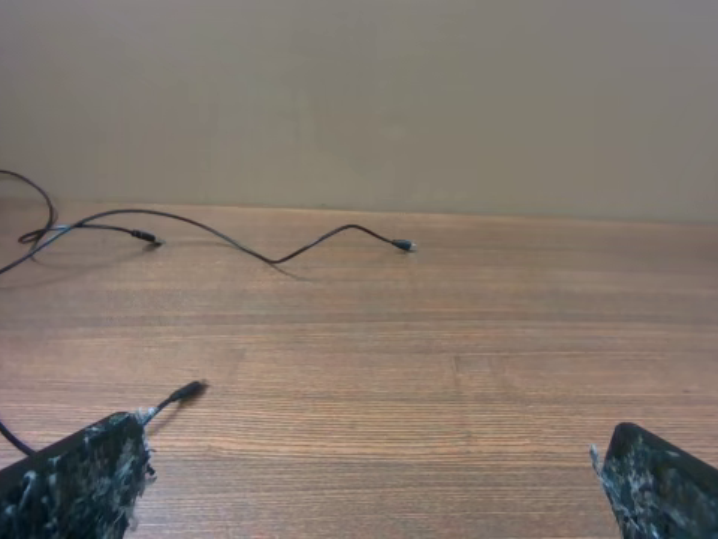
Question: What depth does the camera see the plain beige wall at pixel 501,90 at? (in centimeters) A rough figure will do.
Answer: 55

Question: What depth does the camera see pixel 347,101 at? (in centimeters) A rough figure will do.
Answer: 56

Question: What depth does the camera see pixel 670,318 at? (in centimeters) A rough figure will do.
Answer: 43

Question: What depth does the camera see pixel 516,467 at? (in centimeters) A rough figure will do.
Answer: 29

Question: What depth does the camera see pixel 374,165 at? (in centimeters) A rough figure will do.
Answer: 60

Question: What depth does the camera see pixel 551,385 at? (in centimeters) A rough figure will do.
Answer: 35

